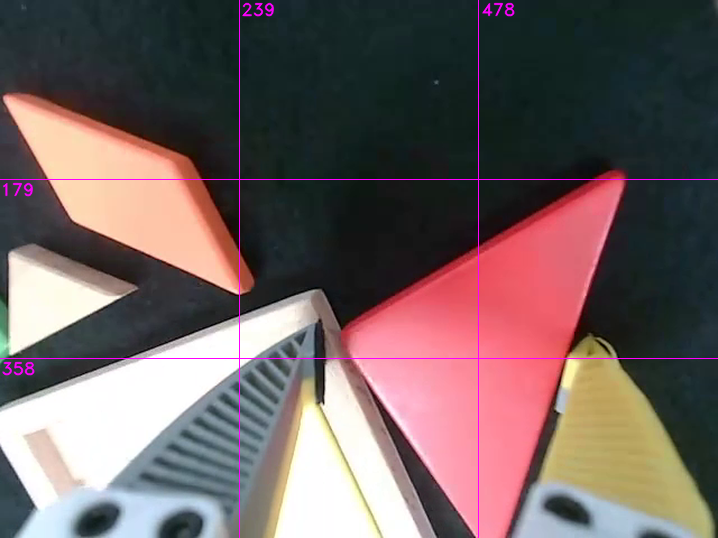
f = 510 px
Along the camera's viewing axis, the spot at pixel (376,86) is 10.9 cm out.
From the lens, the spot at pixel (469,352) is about 11.2 cm away.
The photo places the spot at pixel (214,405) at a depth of 9.6 cm.
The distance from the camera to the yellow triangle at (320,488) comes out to 14.1 cm.
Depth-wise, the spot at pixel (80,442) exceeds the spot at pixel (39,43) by 3.6 cm.
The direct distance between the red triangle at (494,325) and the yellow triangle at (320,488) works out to 7.0 cm.
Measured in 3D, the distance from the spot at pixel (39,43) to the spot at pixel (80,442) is 11.9 cm.
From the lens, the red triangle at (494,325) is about 10.9 cm away.
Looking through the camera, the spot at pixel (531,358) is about 11.0 cm away.
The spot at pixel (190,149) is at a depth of 12.5 cm.
